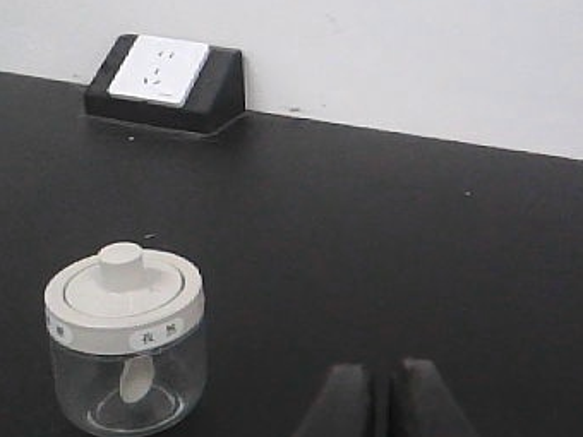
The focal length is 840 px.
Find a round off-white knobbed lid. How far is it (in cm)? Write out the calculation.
Pixel: (127, 300)
Endpoints: (45, 298), (203, 298)
Size in pixels = 203 - 45 = 158 px
Physical size: about 7.8 cm
Distance = focal length * physical size / size in pixels = 840 * 7.8 / 158 = 41.5 cm
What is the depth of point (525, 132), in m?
0.866
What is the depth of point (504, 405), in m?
0.495
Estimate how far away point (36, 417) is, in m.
0.470
